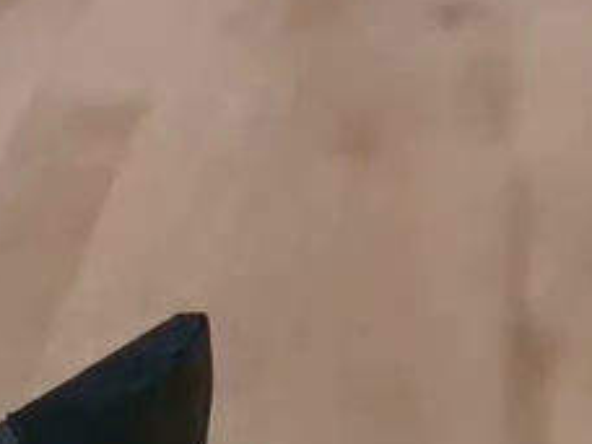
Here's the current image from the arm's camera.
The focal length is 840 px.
Estimate how far the point at x=3, y=71 lies from the point at x=86, y=424 in the physical scene. Use a full sentence.
In the real scene, the point at x=86, y=424 and the point at x=3, y=71 are separated by 30.2 centimeters, point to point.
Find the distance between the point at x=81, y=281 and the camera. Use a full sentence.
From where the picture was taken, the point at x=81, y=281 is about 27.8 centimeters away.
Range to the point at x=86, y=424? Use a full sentence.
In camera coordinates, the point at x=86, y=424 has a depth of 7.6 centimeters.
Which would the camera see as farther away: the point at x=481, y=107 or the point at x=346, y=403? Use a full sentence.
Of the point at x=481, y=107 and the point at x=346, y=403, the one farther from the camera is the point at x=481, y=107.
Work out whether the point at x=172, y=372 or the point at x=281, y=250 is the more distant one. Use a full sentence.
Checking the point at x=172, y=372 against the point at x=281, y=250, the farther from the camera turns out to be the point at x=281, y=250.
What is the distance between the camera and the point at x=3, y=71? Use a full sentence.
The point at x=3, y=71 lies at roughly 34.9 centimeters from the camera.
how far the point at x=281, y=250 from the point at x=172, y=372
Use a full sentence.
The actual distance between the point at x=281, y=250 and the point at x=172, y=372 is close to 19.0 centimeters.
